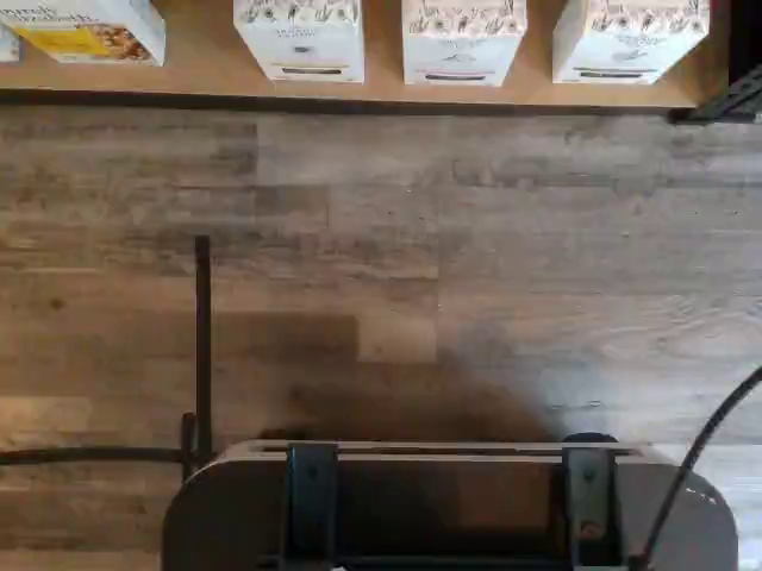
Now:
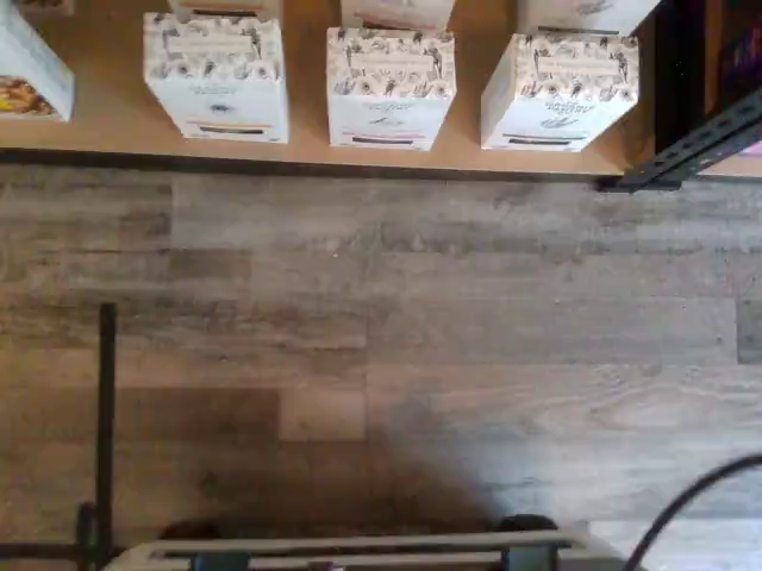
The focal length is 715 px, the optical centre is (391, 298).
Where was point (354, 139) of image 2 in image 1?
[427, 77]
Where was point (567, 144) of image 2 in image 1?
[638, 77]
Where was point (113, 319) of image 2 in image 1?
[208, 250]
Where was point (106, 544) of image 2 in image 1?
[207, 449]
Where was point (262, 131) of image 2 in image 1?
[340, 71]
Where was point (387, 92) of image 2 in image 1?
[460, 29]
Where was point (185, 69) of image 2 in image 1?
[270, 13]
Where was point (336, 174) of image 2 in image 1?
[410, 111]
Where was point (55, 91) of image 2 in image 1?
[150, 36]
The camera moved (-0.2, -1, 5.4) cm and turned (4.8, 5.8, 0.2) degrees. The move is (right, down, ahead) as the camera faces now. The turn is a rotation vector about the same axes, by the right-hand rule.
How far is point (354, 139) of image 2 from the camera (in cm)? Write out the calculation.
In image 1: (427, 77)
Lens distortion: small
Without the rotation = (427, 77) rotated by (-4.8, -5.8, -0.2) degrees = (354, 141)
Disparity in y = 141 − 139 = 2 px, too small to triangulate
Depth by eye ≈ 82.0 cm
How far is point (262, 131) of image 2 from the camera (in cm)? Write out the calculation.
In image 1: (340, 71)
Lens distortion: small
Without the rotation = (340, 71) rotated by (-4.8, -5.8, -0.2) degrees = (268, 133)
Disparity in x = 268 − 262 = 6 px, too small to triangulate
Depth by eye ≈ 80.8 cm
